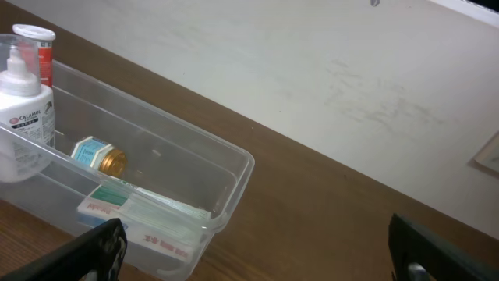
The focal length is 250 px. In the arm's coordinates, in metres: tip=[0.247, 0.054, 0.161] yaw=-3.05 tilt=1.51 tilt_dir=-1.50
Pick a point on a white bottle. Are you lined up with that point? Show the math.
White bottle: pixel (26, 97)
Where the gripper would land if lowered vertically: below the image
Error right in the image ~ -0.193 m
Error up in the image ~ 0.155 m
Image right, in the arm's axes = (cos(yaw), sin(yaw)) = (cos(-3.05), sin(-3.05)) = (-0.996, -0.091)
Image up, in the arm's axes = (-sin(yaw), cos(yaw)) = (0.091, -0.996)
Move = error right * image right + error up * image up = -0.193 * (-0.996, -0.091) + 0.155 * (0.091, -0.996) = (0.206, -0.137) m
New position = tip + move = (0.247, 0.054) + (0.206, -0.137) = (0.453, -0.083) m
Distance to move = sqrt(0.206**2 + (-0.137)**2) = 0.247 m
Lined up (within 0.02 m)? 0.247 >= 0.02, so no
